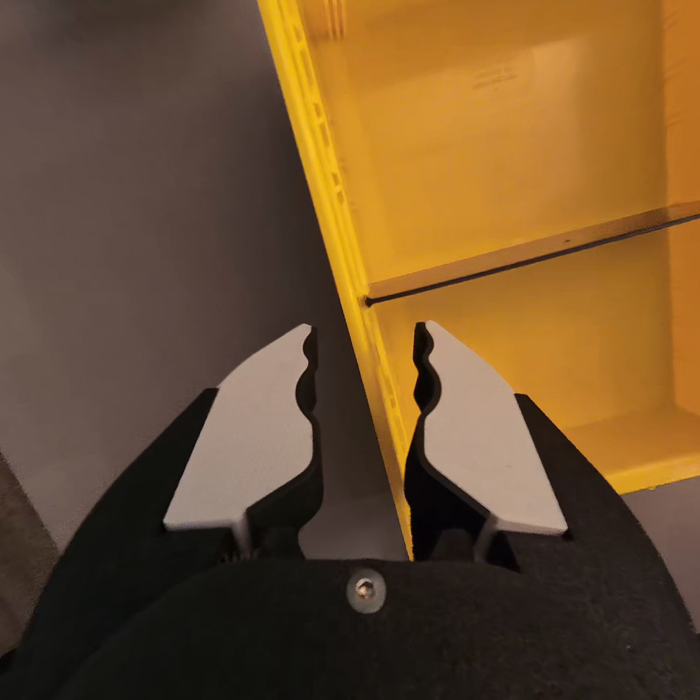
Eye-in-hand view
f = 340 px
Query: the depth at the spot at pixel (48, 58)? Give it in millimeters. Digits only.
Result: 188
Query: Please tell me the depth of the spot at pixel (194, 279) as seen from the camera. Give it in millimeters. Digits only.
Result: 214
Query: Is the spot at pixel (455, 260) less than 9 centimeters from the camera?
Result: No.
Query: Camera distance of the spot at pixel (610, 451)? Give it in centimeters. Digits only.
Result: 20.1
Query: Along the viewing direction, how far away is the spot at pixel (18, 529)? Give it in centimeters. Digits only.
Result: 115.2
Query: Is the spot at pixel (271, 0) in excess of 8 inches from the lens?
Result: No.
